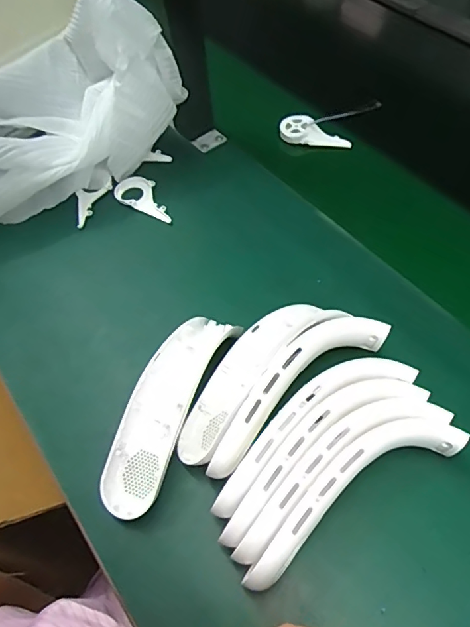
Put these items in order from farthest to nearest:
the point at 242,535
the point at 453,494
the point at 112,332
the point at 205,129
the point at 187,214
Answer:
the point at 205,129
the point at 187,214
the point at 112,332
the point at 453,494
the point at 242,535

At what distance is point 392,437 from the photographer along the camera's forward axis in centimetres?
37.8

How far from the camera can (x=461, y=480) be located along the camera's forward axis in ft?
1.278

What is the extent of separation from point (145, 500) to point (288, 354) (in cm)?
17.2

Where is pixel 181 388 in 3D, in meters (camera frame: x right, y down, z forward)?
(-0.049, 0.070, 0.446)

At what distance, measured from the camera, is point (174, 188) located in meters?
0.624

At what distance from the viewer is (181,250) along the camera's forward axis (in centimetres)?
56.2

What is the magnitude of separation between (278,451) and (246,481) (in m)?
0.034

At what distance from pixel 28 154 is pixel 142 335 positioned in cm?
26.3

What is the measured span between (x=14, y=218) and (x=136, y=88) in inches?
8.44

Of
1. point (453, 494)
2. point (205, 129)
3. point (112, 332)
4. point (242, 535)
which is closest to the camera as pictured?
point (242, 535)

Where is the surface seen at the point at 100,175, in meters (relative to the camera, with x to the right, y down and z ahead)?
(-0.169, -0.173, 0.619)

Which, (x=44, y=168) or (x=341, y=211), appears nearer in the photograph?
(x=44, y=168)

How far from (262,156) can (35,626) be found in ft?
1.860

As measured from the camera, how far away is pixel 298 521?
0.344m

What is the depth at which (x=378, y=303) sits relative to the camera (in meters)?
0.493

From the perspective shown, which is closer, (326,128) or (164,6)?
(164,6)

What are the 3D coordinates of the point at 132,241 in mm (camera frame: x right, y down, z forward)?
(-120, -84, 575)

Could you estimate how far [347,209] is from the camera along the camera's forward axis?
2.101ft

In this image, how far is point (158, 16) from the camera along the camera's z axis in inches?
21.63

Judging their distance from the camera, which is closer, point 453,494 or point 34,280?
point 453,494

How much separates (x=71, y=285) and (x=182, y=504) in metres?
0.278

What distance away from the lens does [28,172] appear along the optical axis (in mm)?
552
